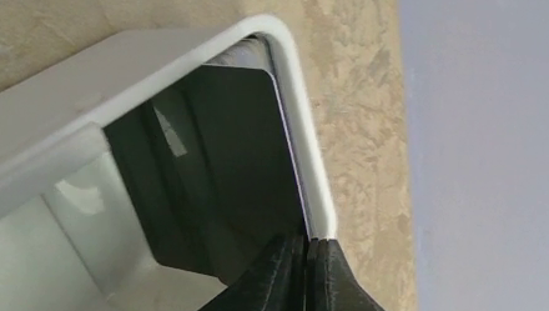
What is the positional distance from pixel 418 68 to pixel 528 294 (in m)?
0.180

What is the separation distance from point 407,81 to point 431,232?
0.408ft

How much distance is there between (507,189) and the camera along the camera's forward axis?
340 millimetres

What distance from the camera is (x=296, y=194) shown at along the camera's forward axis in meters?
0.154

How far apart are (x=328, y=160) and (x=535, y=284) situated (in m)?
0.185

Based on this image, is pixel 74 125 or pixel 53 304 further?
pixel 53 304

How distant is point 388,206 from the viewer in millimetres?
364

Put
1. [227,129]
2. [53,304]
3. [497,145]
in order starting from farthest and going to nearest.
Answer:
1. [497,145]
2. [53,304]
3. [227,129]

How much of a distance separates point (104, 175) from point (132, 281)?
4.3 cm

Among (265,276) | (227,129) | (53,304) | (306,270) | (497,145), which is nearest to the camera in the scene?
(265,276)

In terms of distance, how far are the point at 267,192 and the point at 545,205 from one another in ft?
0.797

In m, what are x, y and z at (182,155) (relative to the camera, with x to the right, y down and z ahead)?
(-0.028, 0.000, 0.173)

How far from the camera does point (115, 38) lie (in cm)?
18.0

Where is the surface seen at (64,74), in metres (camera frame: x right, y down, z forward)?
(-0.059, -0.023, 0.158)

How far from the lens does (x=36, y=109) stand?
136 mm

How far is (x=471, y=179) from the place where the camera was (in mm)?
357

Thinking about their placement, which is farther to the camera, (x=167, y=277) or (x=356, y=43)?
(x=356, y=43)

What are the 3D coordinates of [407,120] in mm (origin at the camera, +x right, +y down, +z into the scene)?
(92, -24, 363)

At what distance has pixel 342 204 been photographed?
0.318m

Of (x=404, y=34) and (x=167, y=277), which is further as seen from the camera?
(x=404, y=34)

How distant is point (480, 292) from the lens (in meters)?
0.393

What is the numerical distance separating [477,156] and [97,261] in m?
0.249

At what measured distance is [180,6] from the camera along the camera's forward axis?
0.206 meters
